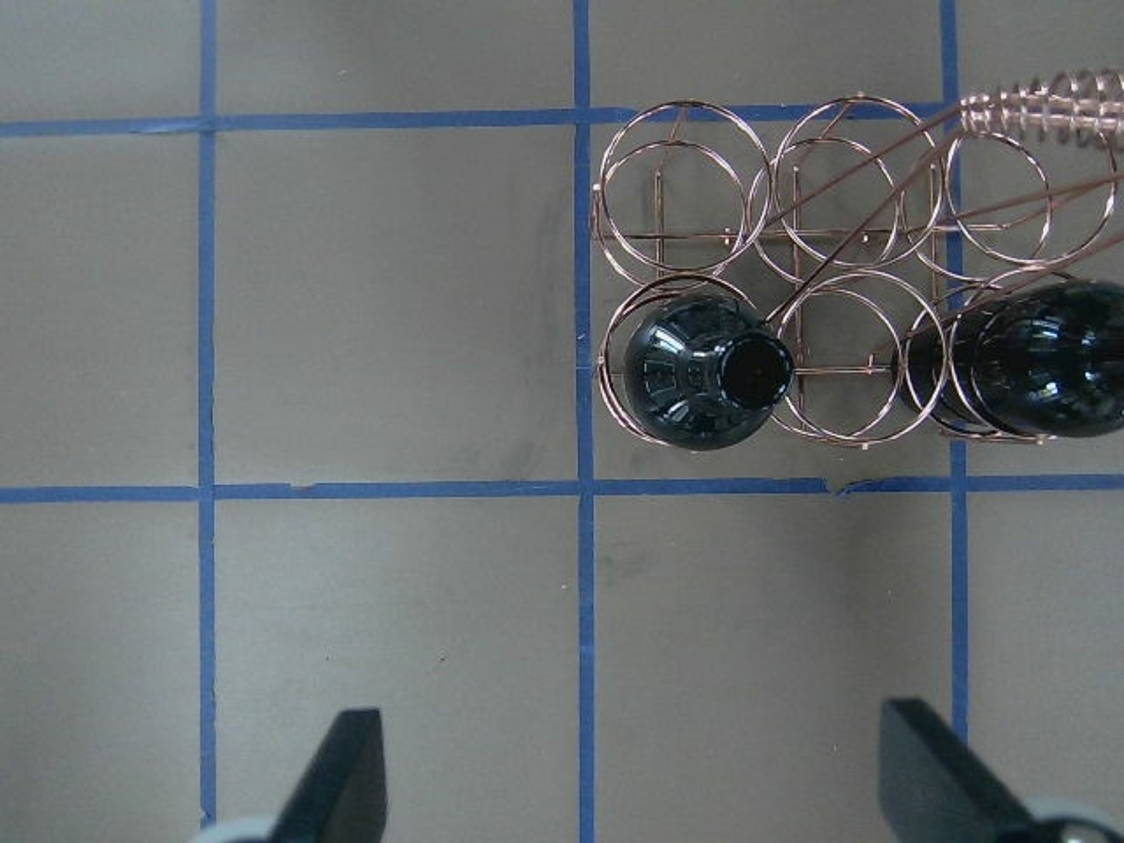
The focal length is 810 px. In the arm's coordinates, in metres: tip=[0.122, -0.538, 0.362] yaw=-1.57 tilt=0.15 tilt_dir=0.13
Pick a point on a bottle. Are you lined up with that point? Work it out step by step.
Bottle: at (1037, 352)
Where the gripper would land: (599, 545)
Error right in the picture ≈ 0.192 m
Error up in the picture ≈ 0.098 m
Picture right, in the arm's axes = (cos(yaw), sin(yaw)) = (cos(-1.57), sin(-1.57)) = (0.001, -1.000)
Picture up, in the arm's axes = (-sin(yaw), cos(yaw)) = (1.000, 0.001)
Move = error right · picture right + error up · picture up = 0.192 · (0.001, -1.000) + 0.098 · (1.000, 0.001) = (0.098, -0.192) m
Goal = tip + move = (0.122, -0.538) + (0.098, -0.192) = (0.220, -0.730) m
Distance to move = √(0.098² + (-0.192)²) = 0.216 m
Lined up (within 0.02 m)? 0.216 ≥ 0.02, so no
